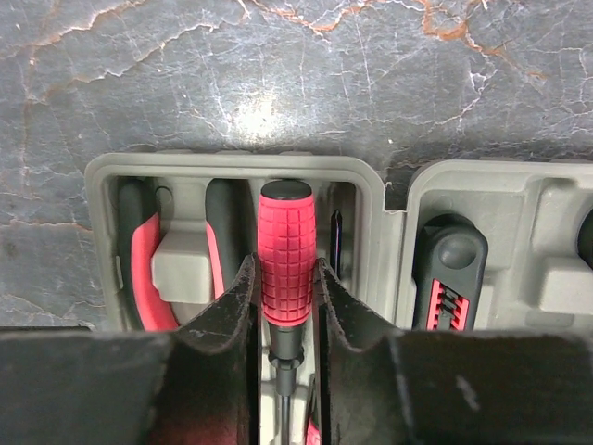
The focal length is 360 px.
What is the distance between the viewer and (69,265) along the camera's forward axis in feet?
0.63

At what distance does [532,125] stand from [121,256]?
0.582 ft

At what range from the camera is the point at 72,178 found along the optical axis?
0.581 ft

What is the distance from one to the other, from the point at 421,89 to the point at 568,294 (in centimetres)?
10.0

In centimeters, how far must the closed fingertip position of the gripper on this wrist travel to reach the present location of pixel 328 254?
1.9

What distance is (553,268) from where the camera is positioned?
142 millimetres

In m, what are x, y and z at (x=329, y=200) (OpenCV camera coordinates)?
(0.014, -0.010, 0.153)

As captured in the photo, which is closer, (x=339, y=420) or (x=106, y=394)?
(x=106, y=394)

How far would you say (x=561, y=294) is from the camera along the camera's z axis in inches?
5.64

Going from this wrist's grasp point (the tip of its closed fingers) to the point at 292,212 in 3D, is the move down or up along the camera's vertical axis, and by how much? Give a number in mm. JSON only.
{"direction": "up", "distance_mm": 21}

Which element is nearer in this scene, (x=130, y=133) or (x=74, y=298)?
(x=130, y=133)

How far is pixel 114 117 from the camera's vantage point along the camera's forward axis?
16.5 centimetres

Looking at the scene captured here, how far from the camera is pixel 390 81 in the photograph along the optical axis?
0.14 m

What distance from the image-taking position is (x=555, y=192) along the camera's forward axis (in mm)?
143

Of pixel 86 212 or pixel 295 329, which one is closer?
pixel 295 329

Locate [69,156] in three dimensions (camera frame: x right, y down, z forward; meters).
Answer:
(-0.109, -0.033, 0.174)

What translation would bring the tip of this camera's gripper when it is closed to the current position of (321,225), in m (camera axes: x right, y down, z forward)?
(0.014, -0.017, 0.007)

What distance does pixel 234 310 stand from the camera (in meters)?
0.09

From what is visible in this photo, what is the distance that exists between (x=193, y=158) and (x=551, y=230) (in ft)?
0.48

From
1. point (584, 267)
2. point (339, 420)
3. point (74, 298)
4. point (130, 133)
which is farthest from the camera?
point (74, 298)

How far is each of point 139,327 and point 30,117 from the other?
0.11 meters

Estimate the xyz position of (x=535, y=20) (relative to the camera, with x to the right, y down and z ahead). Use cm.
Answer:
(8.8, -7.4, 13.1)

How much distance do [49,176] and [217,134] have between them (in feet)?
0.30

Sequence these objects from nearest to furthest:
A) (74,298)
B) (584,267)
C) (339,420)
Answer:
(339,420), (584,267), (74,298)

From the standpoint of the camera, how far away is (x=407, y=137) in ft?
0.49

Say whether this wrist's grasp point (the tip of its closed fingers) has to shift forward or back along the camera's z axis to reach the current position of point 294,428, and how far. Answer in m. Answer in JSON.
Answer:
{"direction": "forward", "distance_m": 0.031}

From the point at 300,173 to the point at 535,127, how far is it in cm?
9.5
